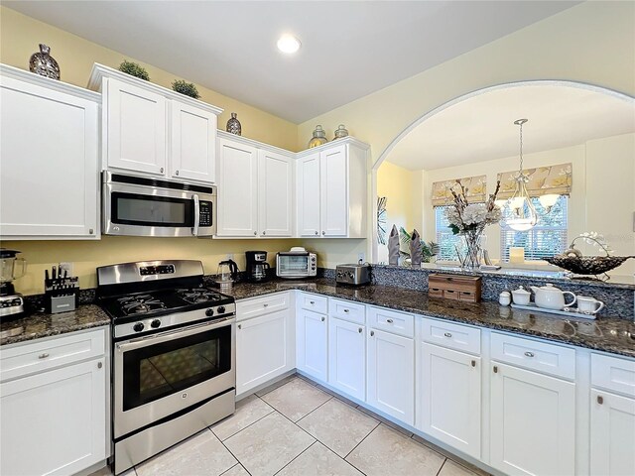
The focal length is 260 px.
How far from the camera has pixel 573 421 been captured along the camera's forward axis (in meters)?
1.27

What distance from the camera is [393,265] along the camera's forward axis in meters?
2.64

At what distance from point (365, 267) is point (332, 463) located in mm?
1563

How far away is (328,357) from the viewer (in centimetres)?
235

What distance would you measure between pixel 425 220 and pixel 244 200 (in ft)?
16.0

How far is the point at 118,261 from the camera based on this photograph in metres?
2.14

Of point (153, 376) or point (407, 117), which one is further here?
point (407, 117)

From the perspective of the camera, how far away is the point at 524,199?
398 cm

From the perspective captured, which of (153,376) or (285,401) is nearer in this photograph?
(153,376)

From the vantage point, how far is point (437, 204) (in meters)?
6.05

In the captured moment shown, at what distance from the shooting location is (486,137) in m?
4.15

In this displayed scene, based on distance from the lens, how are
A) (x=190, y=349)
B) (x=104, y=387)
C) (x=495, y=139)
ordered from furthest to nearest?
(x=495, y=139) → (x=190, y=349) → (x=104, y=387)

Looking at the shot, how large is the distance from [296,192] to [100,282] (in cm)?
197

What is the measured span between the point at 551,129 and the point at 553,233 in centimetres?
200

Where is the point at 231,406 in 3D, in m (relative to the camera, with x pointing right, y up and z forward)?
(-0.67, -1.31, 2.06)

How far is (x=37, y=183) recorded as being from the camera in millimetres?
1585

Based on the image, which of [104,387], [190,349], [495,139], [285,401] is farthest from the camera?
[495,139]

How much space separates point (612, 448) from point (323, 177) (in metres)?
2.63

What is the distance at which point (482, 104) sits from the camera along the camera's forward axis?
122 inches

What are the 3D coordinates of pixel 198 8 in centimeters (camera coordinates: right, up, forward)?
(-78, 151, 173)

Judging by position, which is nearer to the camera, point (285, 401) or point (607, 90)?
point (607, 90)

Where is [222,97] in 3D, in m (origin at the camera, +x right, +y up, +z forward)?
(-1.02, 1.51, 2.83)

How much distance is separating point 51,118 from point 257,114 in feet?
6.34
